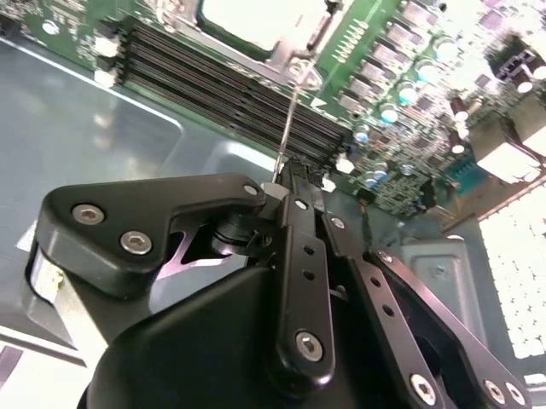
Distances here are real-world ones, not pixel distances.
A straight line from the spot at (396,136) to the spot at (206,94) would be 0.12 meters long.
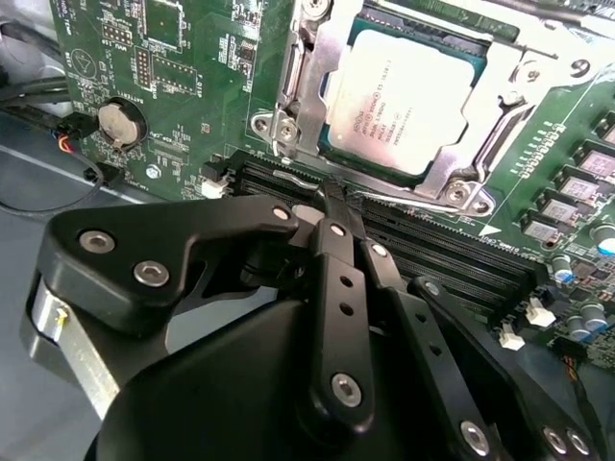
A straight line from the lowered cpu cover at (306,81) to the spot at (447,36) would be 0.05 meters long.
